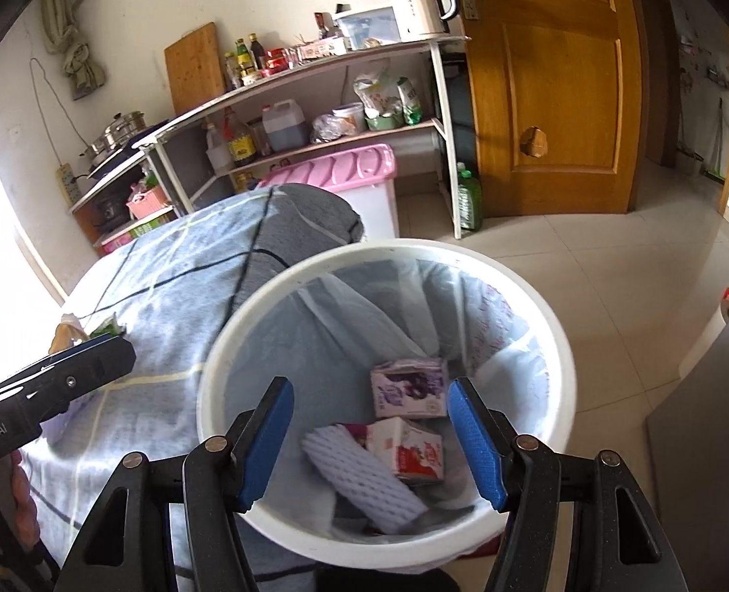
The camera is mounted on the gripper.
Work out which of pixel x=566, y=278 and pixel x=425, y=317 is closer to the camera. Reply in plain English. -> The closer one is pixel x=425, y=317.
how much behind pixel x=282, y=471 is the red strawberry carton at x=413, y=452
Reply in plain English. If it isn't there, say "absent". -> Around 3.4 cm deeper.
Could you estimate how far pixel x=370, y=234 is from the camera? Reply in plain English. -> I'd say 105.2 cm.
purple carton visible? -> yep
